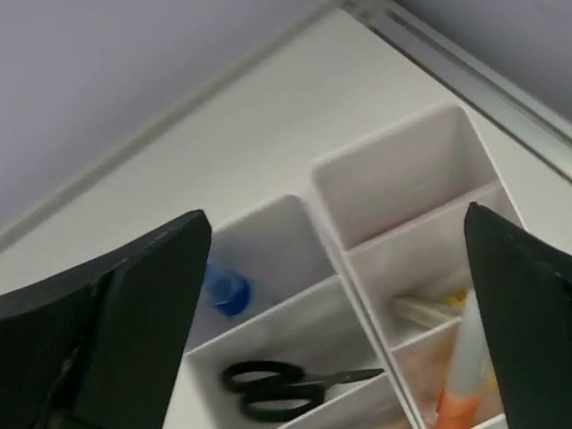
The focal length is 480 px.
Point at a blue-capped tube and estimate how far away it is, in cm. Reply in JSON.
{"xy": [224, 289], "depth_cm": 26.1}
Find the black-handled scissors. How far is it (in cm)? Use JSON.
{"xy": [292, 387], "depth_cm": 25.8}
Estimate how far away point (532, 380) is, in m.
0.096
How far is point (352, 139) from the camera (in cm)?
43.3
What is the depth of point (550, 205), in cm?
35.9
